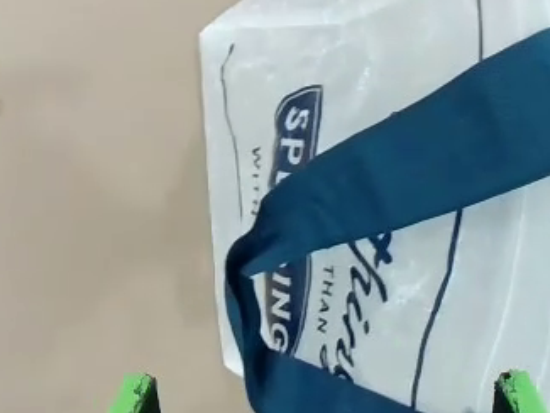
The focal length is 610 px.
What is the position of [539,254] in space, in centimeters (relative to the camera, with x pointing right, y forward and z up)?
(7.2, 15.6, -1.3)

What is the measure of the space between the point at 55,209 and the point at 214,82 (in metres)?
0.138

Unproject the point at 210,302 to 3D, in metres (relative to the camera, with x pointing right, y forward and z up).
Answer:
(-0.046, 0.430, -0.067)

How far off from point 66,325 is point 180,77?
0.621 ft

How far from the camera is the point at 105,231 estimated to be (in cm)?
41.0

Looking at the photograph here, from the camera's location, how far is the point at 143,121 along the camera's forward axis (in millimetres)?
408

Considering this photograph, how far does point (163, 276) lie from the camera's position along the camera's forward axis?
42.1cm

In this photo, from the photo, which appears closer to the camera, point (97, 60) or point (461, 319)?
point (461, 319)

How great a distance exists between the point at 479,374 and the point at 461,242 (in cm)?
4.0

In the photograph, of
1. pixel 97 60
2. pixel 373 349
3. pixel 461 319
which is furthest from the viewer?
pixel 97 60

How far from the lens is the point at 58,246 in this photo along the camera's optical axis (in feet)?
1.326

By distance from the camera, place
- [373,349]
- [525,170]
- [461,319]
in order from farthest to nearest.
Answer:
[373,349] > [461,319] > [525,170]

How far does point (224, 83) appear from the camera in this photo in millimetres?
373

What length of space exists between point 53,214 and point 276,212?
8.85 inches

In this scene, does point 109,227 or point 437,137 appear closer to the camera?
point 437,137

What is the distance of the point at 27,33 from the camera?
1.264 feet

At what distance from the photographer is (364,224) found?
203mm

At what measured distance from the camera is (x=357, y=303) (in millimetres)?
213

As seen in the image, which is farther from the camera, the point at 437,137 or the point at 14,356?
the point at 14,356

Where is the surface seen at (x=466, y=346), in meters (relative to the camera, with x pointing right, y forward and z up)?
(0.056, 0.173, -0.042)

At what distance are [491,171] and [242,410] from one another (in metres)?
0.338

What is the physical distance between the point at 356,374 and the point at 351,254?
4.4 cm

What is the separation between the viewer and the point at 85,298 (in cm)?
41.2
